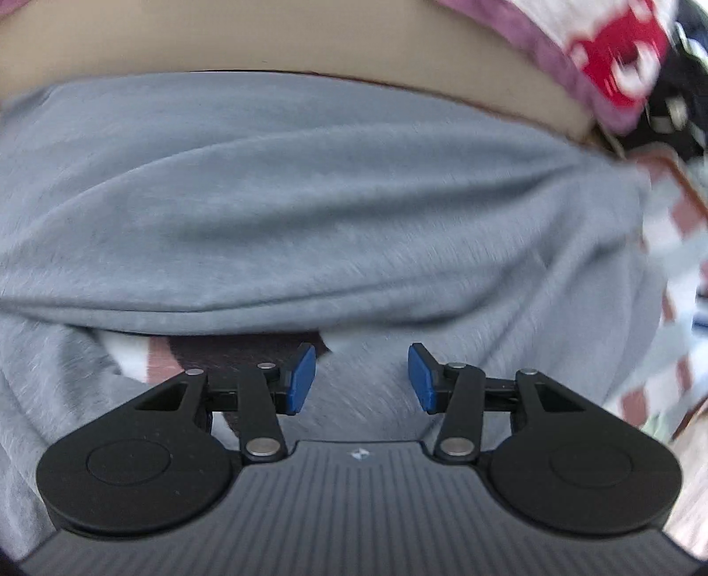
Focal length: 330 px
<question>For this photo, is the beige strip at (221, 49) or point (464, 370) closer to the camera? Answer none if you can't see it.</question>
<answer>Point (464, 370).</answer>
